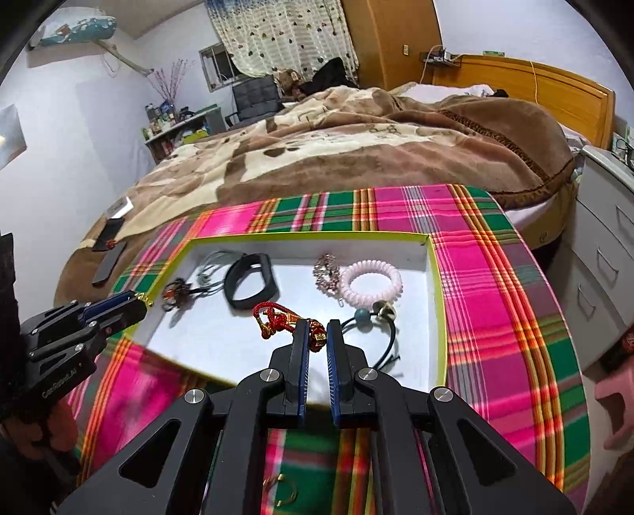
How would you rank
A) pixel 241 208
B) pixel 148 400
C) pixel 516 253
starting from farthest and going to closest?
pixel 241 208 → pixel 516 253 → pixel 148 400

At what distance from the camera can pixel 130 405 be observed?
160 millimetres

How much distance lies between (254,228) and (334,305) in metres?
0.180

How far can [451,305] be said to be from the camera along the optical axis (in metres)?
0.183

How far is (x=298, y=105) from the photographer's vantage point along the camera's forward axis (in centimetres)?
116.0

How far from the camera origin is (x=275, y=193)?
0.536 m

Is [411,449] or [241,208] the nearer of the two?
[411,449]

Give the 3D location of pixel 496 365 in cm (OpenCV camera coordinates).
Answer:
(13.6, 7.5, 13.4)

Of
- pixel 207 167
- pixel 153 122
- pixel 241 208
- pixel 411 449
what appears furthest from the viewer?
pixel 153 122

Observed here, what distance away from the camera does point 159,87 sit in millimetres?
1692

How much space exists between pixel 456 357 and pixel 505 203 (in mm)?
464

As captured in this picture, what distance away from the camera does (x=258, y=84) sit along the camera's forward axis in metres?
1.855

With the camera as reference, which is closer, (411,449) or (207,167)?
(411,449)

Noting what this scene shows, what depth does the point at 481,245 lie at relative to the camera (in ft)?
0.726

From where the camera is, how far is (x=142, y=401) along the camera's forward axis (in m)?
0.164

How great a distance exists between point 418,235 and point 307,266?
0.114 metres

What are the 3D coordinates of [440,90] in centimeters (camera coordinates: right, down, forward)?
(73.4, -102.9, 101.9)

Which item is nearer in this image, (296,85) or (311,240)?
(311,240)

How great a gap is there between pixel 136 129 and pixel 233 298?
8.371 ft

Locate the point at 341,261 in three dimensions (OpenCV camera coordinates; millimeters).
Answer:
(26, -4, 239)

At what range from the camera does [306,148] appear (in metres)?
0.681

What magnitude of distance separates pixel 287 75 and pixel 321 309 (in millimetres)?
2472

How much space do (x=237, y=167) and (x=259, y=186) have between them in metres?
0.217
